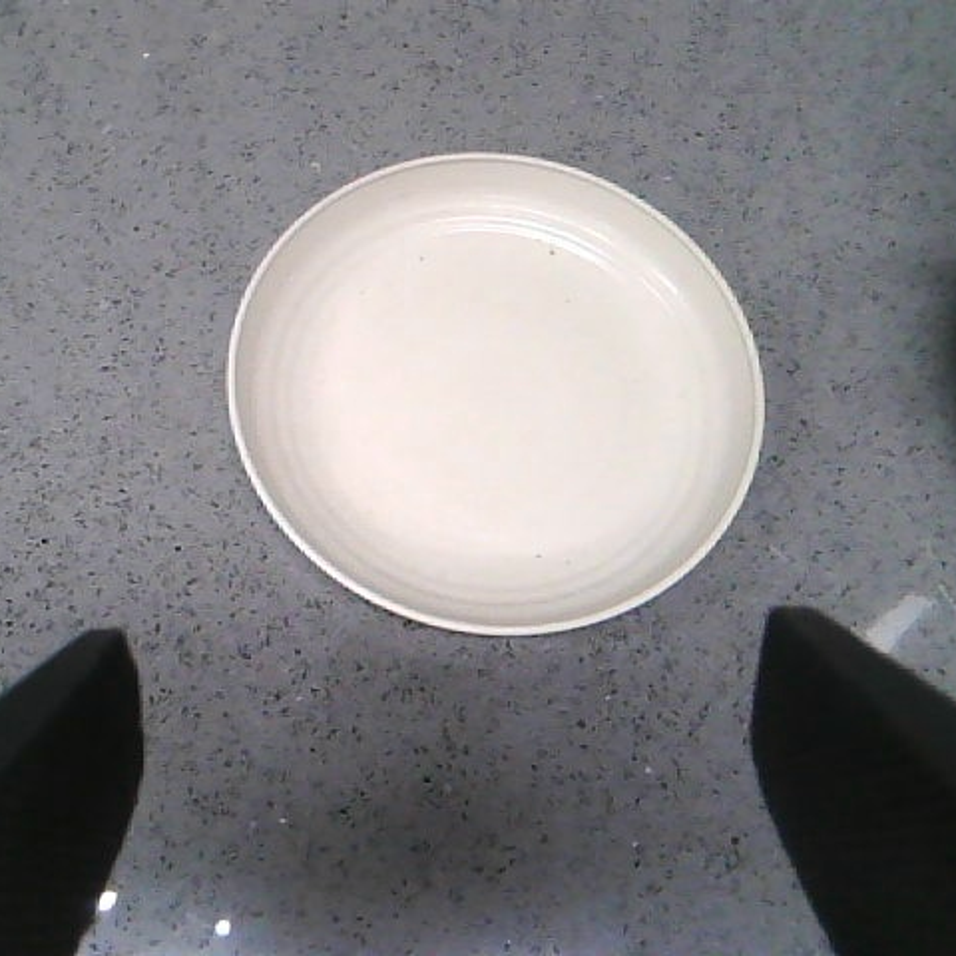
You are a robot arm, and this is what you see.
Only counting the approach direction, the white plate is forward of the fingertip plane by 25.6 cm.
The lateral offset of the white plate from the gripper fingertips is 2.4 cm right.
